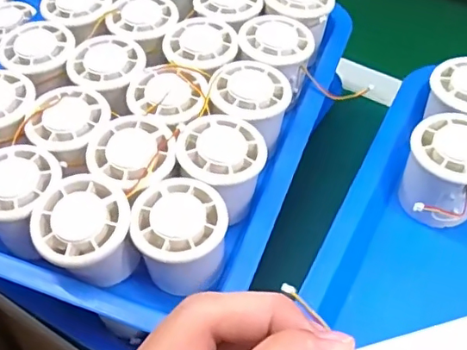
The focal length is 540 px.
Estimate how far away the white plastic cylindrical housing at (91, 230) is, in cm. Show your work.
Opposite edges: (87, 173), (87, 282)
Physical size ≈ 6.6 cm
Apparent size = 282 - 173 = 109 px
Depth = focal length × physical size / apparent size = 540 × 6.6 / 109 = 32.7 cm
